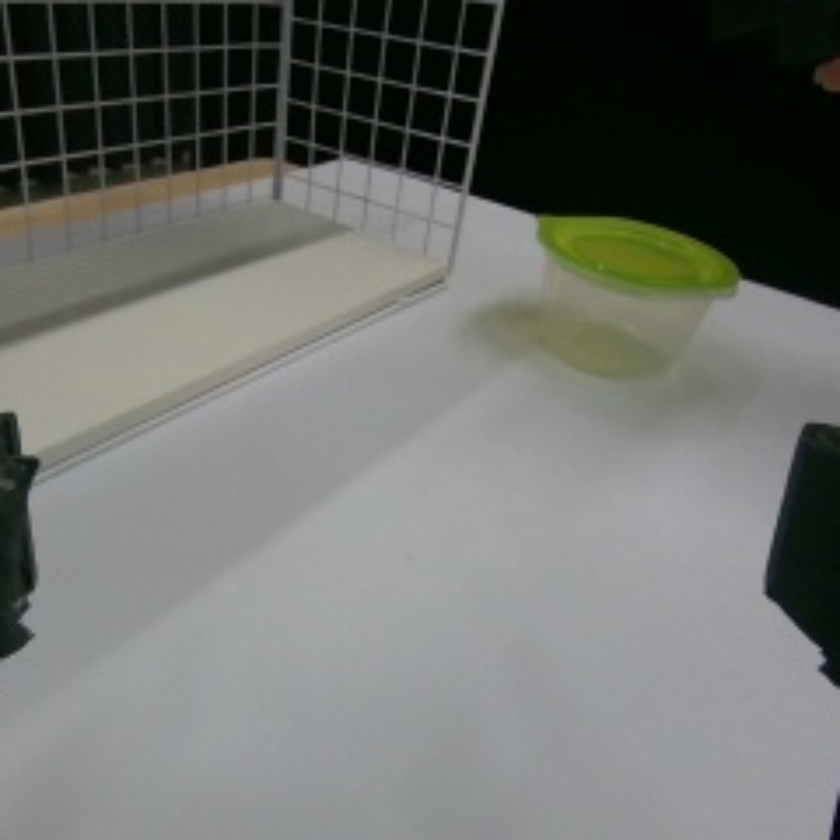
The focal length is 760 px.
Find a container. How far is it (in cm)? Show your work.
Pixel: (635, 274)
Opposite edges: (544, 297), (733, 297)
Size in pixels = 733 − 544 = 189 px
True size ≈ 9.2 cm
Depth = focal length × true size ÷ size in pixels = 760 × 9.2 ÷ 189 = 37.0 cm
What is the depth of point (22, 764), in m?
0.20
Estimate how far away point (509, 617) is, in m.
0.26
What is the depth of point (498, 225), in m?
0.62
